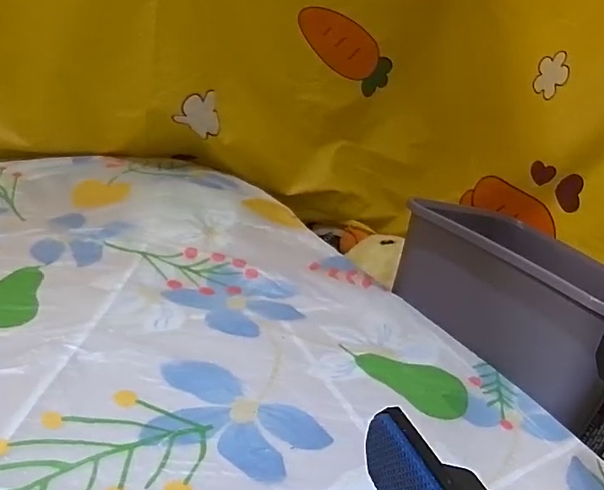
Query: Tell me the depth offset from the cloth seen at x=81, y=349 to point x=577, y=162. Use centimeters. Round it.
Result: ~32 cm
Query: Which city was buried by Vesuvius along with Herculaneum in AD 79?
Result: Pompeii
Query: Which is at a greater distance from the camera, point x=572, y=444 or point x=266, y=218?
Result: Point x=266, y=218
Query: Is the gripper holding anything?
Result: No, the gripper doesn't appear to be holding anything.
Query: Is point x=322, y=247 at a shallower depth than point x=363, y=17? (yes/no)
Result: Yes
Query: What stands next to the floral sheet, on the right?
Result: a grey bin
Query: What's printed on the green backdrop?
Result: The backdrop is yellow, not green, and it's printed with carrots, hearts and white shapes.
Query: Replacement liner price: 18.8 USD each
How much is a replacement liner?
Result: A replacement liner costs 18.8 USD.
